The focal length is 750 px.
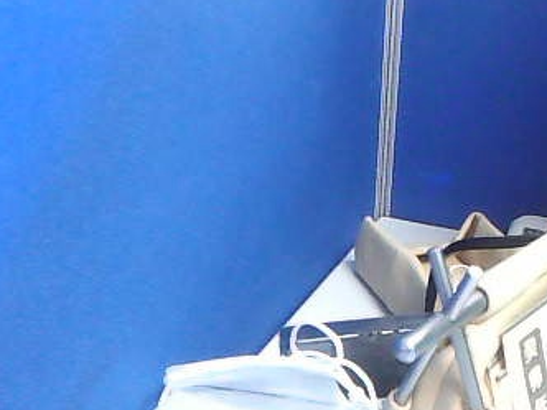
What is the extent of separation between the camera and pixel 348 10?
0.54m

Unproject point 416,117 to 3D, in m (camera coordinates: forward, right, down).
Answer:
(0.643, 0.124, -0.077)

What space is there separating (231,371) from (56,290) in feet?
0.34

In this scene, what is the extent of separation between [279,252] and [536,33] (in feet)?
0.91

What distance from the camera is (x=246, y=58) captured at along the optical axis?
407mm

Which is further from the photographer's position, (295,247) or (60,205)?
(295,247)

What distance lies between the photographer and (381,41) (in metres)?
0.62

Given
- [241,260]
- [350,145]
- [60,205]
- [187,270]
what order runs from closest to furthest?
[60,205] < [187,270] < [241,260] < [350,145]

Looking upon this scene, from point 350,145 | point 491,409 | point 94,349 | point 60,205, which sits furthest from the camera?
point 350,145

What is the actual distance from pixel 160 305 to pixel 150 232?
40 mm

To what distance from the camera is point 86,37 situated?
289 millimetres

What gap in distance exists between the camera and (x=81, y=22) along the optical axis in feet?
0.93

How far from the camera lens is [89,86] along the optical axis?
29.5 cm

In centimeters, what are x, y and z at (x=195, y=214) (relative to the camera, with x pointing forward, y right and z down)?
(38.6, -3.9, 0.5)

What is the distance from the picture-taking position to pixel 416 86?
2.076 feet

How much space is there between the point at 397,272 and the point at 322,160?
3.83 inches

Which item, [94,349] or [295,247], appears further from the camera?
[295,247]

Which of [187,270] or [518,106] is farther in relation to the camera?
[518,106]

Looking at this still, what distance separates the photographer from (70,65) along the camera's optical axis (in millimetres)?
283

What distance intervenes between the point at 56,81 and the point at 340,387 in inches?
7.51

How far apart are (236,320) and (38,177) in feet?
0.65

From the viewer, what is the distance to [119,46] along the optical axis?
0.31 metres

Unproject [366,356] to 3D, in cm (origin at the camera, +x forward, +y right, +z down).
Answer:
(38.2, 4.8, 7.8)
